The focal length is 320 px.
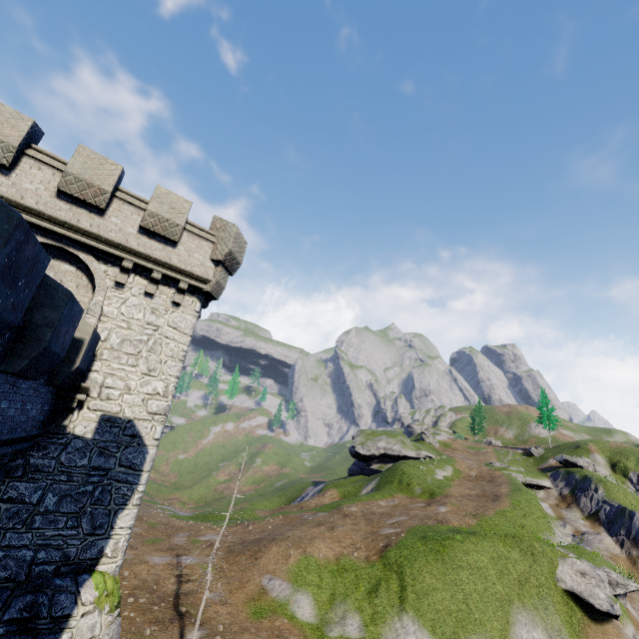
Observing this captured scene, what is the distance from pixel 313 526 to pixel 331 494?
16345mm

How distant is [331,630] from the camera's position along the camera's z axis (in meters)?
18.8

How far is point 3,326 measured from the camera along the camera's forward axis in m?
4.54

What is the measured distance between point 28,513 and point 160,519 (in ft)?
84.3

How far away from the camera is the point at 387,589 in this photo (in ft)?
68.4

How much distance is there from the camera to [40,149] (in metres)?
10.6

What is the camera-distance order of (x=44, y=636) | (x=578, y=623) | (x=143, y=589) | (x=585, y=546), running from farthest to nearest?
(x=585, y=546) > (x=578, y=623) > (x=143, y=589) > (x=44, y=636)

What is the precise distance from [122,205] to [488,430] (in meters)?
85.7

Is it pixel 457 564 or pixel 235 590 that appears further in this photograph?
pixel 457 564

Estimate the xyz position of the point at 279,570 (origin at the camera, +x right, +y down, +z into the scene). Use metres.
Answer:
(-2.75, 17.08, 21.73)

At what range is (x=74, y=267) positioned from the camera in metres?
11.1

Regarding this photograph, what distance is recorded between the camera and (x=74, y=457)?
389 inches

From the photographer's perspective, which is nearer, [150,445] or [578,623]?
[150,445]

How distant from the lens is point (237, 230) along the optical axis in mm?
13828

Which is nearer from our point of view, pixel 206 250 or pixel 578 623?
pixel 206 250

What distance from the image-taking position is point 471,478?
4147 centimetres

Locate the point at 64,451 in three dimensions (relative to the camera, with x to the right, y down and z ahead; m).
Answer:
(-7.80, 4.04, 9.77)

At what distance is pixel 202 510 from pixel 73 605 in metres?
54.1

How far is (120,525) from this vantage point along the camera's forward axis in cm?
1020

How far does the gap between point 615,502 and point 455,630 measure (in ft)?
93.3

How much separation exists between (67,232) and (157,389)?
6.07 m

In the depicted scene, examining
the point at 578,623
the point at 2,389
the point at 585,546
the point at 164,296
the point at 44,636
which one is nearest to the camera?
the point at 2,389

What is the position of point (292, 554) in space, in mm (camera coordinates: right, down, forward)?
(-1960, 16789, 22812)
